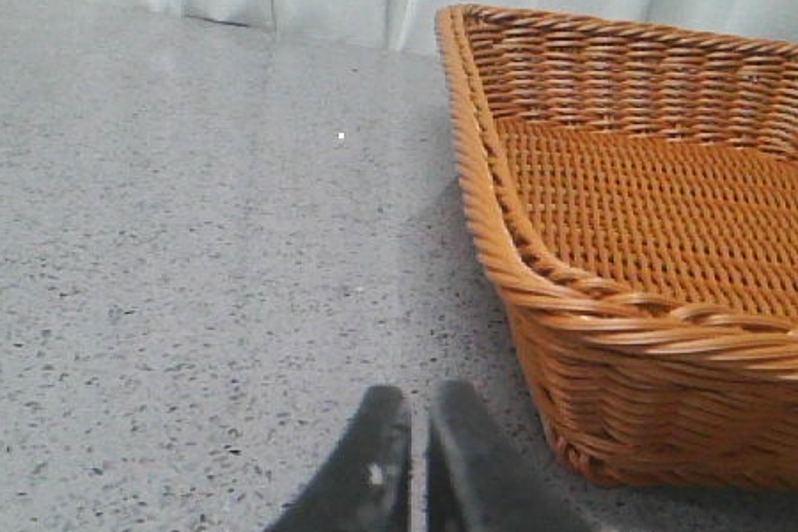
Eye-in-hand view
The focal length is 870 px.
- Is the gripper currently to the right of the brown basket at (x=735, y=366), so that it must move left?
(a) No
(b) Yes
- a
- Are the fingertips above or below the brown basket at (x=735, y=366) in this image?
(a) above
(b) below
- b
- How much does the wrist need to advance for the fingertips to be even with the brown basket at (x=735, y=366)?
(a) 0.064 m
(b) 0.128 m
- a
